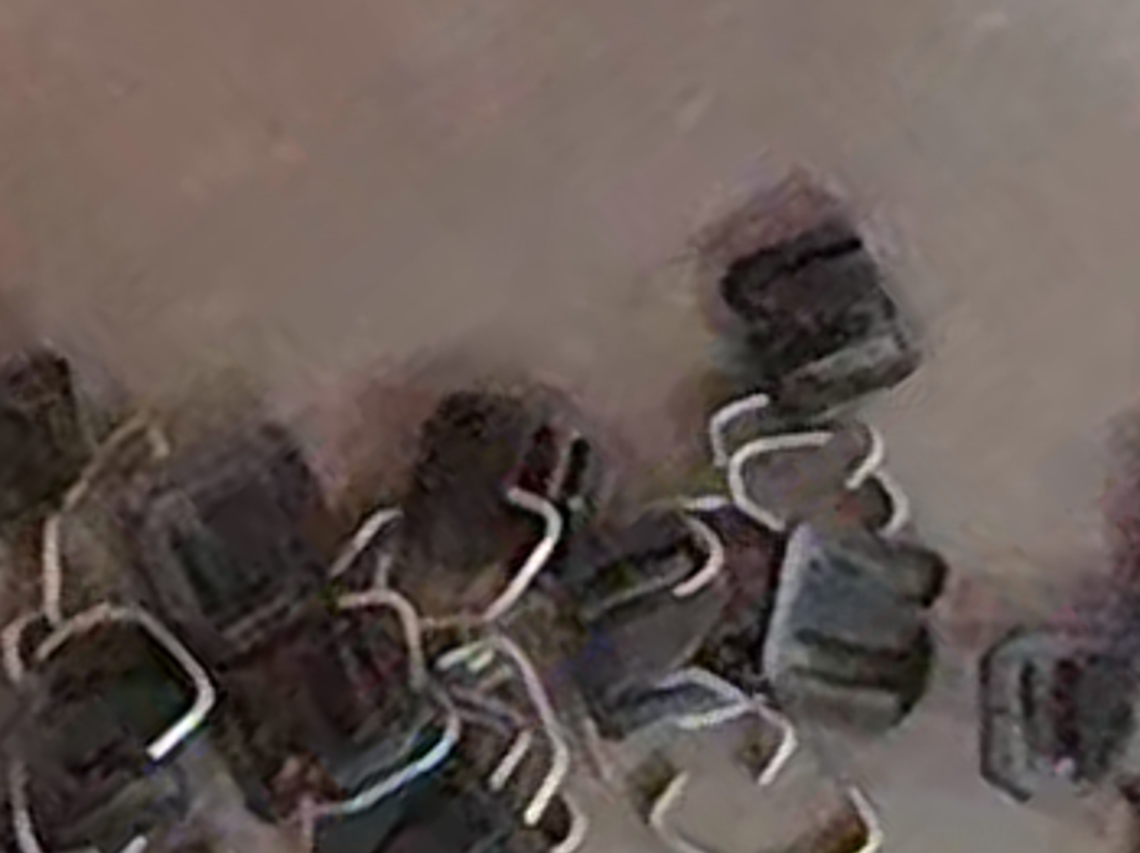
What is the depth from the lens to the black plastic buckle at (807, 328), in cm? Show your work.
Edges: (777, 240), (845, 407)
Real size parallel to the image plane ≈ 3.3 cm
Size in pixels = sqrt((845 - 777)^2 + (407 - 240)^2) = 180 px
Focal length ≈ 2290 px
Distance from the camera = focal length * real size / size in pixels = 2290 * 3.3 / 180 = 42.0 cm
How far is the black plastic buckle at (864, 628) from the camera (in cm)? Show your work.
Edges: (871, 534), (832, 727)
Real size parallel to the image plane ≈ 3.4 cm
Size in pixels = sqrt((871 - 832)^2 + (727 - 534)^2) = 197 px
Distance from the camera = focal length * real size / size in pixels = 2290 * 3.4 / 197 = 39.5 cm
